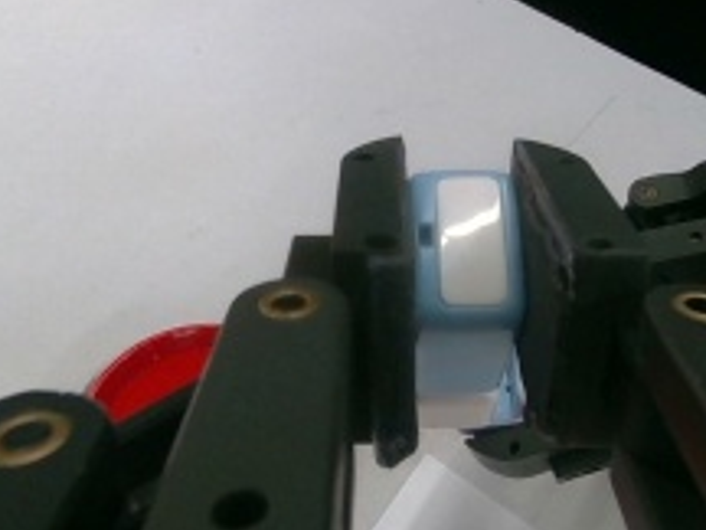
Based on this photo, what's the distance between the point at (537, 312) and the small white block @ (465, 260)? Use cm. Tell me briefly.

Best guess: 1.3 cm.

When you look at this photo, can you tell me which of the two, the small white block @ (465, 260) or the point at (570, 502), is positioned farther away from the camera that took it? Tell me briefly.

It's the point at (570, 502).

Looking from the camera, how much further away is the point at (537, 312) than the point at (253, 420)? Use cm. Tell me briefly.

My estimate is 3.1 cm.

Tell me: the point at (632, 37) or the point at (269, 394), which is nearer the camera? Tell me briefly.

The point at (269, 394) is nearer.

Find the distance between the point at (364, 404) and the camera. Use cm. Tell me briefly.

That's 9.3 cm.

